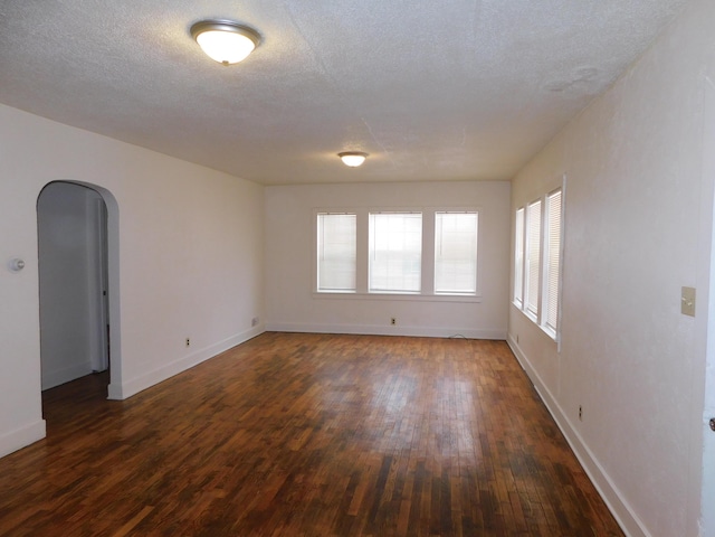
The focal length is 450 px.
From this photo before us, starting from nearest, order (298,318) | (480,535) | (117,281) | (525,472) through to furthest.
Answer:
1. (480,535)
2. (525,472)
3. (117,281)
4. (298,318)

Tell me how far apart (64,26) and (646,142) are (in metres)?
2.97

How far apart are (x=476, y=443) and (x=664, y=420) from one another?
5.51 feet

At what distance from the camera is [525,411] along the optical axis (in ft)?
13.8

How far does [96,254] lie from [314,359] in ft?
9.99

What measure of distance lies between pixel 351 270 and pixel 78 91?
529 centimetres

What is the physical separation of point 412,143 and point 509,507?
3.34 meters

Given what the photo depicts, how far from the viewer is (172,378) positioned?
5.20 metres

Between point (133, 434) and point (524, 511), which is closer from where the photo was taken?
point (524, 511)

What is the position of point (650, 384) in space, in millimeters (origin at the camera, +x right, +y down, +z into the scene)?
(1462, 577, 2230)

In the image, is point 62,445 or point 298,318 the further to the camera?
point 298,318

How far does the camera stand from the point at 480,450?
342cm

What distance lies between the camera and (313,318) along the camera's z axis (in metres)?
7.97

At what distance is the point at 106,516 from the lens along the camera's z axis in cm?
257

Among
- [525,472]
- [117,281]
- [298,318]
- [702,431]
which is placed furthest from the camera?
[298,318]

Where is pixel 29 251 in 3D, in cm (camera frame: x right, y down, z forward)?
(-260, -14, 354)

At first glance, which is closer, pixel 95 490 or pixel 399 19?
pixel 399 19

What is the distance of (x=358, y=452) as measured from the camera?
11.1 ft

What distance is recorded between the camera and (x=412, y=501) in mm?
2744

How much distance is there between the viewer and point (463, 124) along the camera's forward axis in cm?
385

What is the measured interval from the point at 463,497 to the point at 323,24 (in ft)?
9.17

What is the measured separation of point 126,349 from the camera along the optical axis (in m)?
4.57

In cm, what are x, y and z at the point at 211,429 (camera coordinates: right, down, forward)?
(-124, 137, 381)
